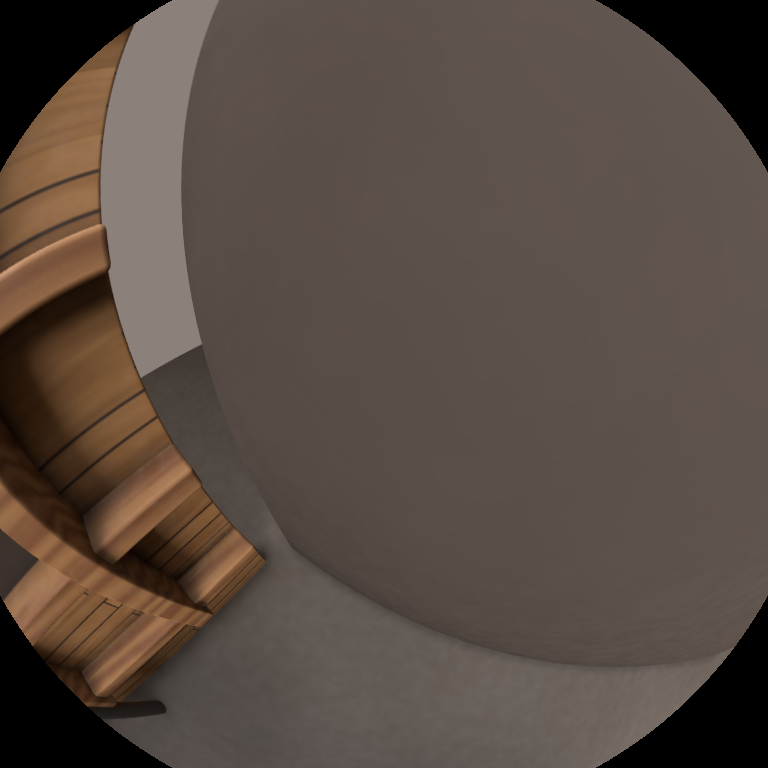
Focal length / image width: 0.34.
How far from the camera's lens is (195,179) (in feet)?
0.539

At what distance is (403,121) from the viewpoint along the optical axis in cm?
8.1

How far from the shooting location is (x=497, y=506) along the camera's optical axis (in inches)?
6.66

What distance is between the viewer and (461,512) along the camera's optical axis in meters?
0.193

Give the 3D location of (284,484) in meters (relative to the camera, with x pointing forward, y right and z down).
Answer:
(0.383, -0.160, 0.161)

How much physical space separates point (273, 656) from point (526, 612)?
0.749 m

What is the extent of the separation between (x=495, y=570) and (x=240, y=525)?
0.938 m

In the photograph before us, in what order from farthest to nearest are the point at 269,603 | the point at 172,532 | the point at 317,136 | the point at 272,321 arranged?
the point at 269,603 > the point at 172,532 > the point at 272,321 > the point at 317,136

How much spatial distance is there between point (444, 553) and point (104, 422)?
465 mm

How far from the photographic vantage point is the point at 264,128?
109mm

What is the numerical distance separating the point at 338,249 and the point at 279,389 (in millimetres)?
152

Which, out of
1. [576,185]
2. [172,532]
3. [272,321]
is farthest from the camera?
[172,532]

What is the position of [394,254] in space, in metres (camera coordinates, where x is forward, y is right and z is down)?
(0.122, 0.005, -0.065)

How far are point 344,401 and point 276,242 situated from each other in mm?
127

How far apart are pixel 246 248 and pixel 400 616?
37.82 inches

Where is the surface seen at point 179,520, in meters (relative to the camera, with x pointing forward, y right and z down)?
(0.362, -0.404, 0.270)

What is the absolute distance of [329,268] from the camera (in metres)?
0.145

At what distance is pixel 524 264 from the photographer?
0.307ft

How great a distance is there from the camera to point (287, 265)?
160 millimetres

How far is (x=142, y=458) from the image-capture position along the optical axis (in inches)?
10.94

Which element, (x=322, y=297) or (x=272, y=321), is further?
(x=272, y=321)

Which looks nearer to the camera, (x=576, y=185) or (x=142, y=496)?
(x=576, y=185)

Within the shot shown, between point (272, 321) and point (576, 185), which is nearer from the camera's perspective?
point (576, 185)
